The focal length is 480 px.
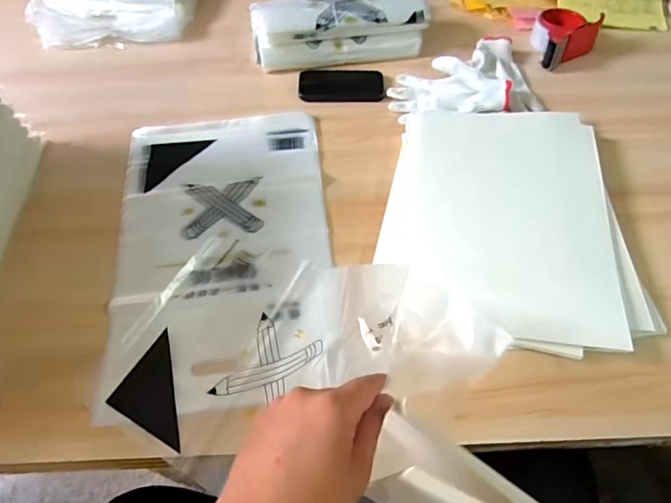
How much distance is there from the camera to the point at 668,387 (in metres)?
0.550

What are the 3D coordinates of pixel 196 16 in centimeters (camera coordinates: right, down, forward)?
(-27.4, -46.5, 94.2)

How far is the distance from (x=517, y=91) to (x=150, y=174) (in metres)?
0.618

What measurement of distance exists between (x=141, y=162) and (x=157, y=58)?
270mm

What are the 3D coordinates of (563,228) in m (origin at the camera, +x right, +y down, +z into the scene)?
(0.309, -0.032, 0.648)

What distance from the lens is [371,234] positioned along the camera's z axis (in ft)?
2.194

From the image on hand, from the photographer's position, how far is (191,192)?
71.2cm

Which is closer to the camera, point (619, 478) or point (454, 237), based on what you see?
point (454, 237)

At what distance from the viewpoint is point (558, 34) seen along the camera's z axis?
0.847 m

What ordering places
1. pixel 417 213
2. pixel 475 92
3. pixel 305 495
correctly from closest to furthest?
pixel 305 495 → pixel 417 213 → pixel 475 92

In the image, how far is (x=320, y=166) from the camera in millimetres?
741

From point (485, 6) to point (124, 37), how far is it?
0.699 meters

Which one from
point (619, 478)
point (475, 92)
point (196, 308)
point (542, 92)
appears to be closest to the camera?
point (196, 308)

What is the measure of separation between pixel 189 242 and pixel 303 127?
0.870 ft

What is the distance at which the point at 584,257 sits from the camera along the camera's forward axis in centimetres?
61.3

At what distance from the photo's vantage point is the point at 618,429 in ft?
1.802

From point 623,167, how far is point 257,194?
55.0cm

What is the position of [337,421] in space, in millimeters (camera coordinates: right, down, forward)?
(1, 99, 277)

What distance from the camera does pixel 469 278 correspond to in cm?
61.8

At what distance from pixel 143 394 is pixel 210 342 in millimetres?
92

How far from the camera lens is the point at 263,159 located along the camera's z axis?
2.453 ft

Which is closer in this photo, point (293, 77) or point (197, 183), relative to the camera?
point (197, 183)

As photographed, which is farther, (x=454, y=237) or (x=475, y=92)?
(x=475, y=92)
